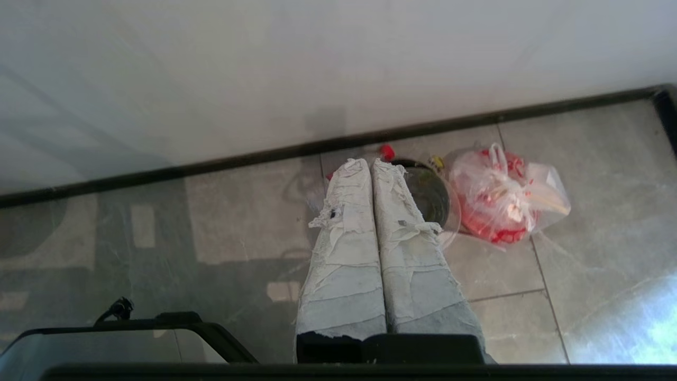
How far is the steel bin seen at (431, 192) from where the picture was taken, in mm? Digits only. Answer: 663
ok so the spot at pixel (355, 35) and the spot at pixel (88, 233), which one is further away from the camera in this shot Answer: spot at pixel (88, 233)
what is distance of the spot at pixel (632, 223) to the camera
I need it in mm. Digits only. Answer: 698
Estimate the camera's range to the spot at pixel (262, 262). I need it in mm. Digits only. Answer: 716
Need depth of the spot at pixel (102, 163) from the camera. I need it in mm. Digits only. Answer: 679
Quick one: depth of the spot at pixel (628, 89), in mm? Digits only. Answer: 731
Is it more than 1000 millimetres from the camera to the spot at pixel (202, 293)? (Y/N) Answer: N
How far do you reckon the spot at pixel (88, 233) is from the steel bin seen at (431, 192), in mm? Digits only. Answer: 744
